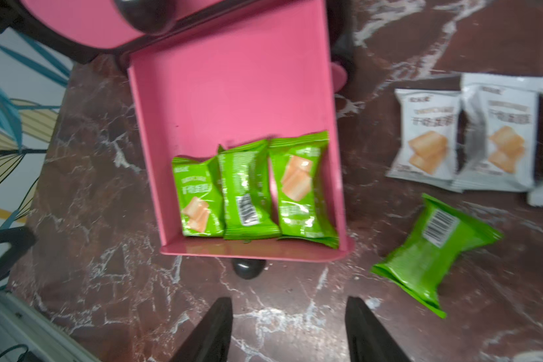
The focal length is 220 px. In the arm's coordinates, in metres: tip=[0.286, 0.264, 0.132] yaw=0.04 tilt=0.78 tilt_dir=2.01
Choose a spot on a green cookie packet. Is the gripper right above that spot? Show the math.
Green cookie packet: pixel (447, 233)
Where the gripper would land: (334, 272)
Gap right in the picture: about 0.084 m
Gap up in the picture: about 0.032 m
Picture right, in the arm's axes = (cos(yaw), sin(yaw)) = (cos(0.04), sin(0.04)) = (0.999, 0.040)
Picture up, in the arm's axes = (-sin(yaw), cos(yaw)) = (-0.040, 0.999)
Move = gap right * picture right + gap up * picture up = 0.084 * (0.999, 0.040) + 0.032 * (-0.040, 0.999) = (0.083, 0.035) m
Target = tip + move = (0.286, 0.264) + (0.083, 0.035) = (0.369, 0.299) m
Length of the move = sqrt(0.083^2 + 0.035^2) = 0.090 m
Lined up (within 0.02 m)? 0.090 >= 0.02, so no
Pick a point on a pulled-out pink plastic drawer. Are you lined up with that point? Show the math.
Pulled-out pink plastic drawer: pixel (232, 84)
Where the gripper would land: (334, 272)
Gap right in the picture: about -0.072 m
Gap up in the picture: about 0.150 m
Picture right, in the arm's axes = (cos(yaw), sin(yaw)) = (cos(0.04), sin(0.04)) = (0.999, 0.040)
Picture up, in the arm's axes = (-sin(yaw), cos(yaw)) = (-0.040, 0.999)
Move = gap right * picture right + gap up * picture up = -0.072 * (0.999, 0.040) + 0.150 * (-0.040, 0.999) = (-0.078, 0.147) m
Target = tip + move = (0.286, 0.264) + (-0.078, 0.147) = (0.208, 0.411) m
Length of the move = sqrt((-0.078)^2 + 0.147^2) = 0.166 m
Lined up (within 0.02 m)? 0.166 >= 0.02, so no
